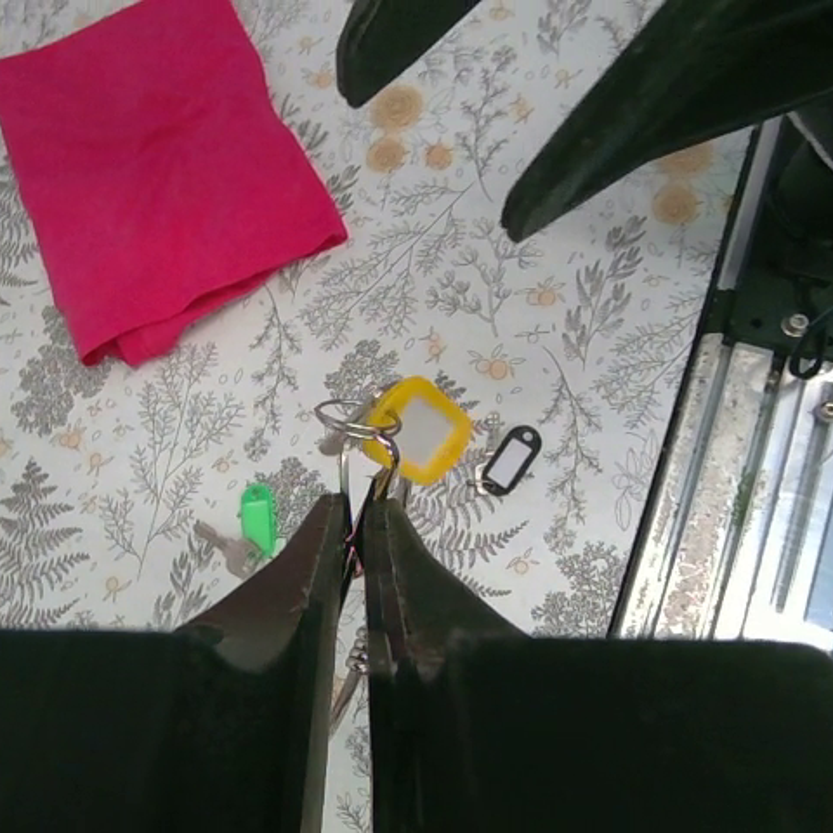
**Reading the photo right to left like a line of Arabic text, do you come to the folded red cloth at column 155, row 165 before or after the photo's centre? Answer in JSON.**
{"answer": "after"}

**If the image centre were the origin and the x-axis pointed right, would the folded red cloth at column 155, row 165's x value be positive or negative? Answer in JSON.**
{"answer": "negative"}

